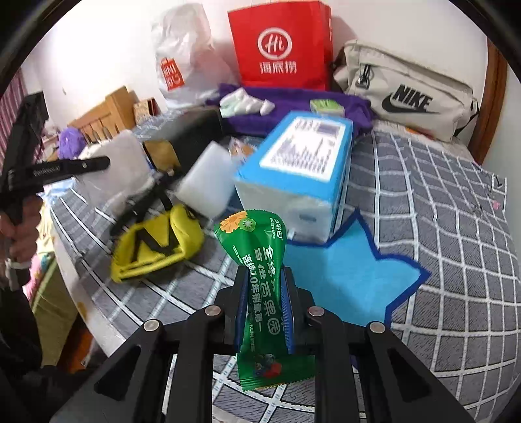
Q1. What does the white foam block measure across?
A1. 5.3 centimeters.

